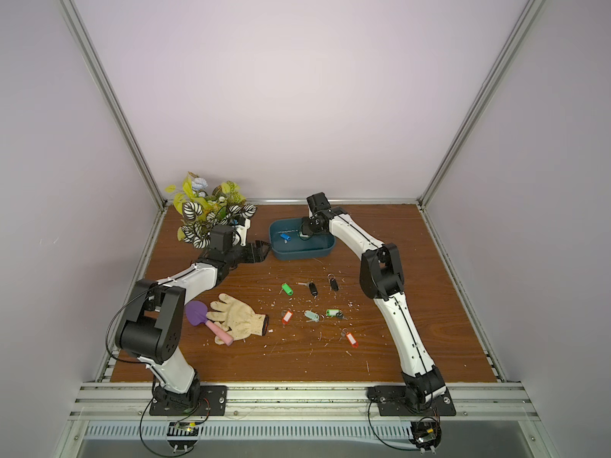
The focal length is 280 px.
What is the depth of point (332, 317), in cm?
90.2
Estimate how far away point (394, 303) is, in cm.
68.6
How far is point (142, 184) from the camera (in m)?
1.15
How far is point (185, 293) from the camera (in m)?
0.51
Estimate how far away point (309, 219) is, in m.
1.03
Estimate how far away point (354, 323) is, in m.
0.89
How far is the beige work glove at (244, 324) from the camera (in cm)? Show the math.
Actual size ≈ 18.1 cm
Opposite edges: (219, 311), (268, 336)
Size in pixels = √((268 − 219)² + (336 − 311)²) = 55 px
Depth = focal length × actual size ÷ size in pixels = 280 × 18.1 ÷ 55 = 92.1 cm
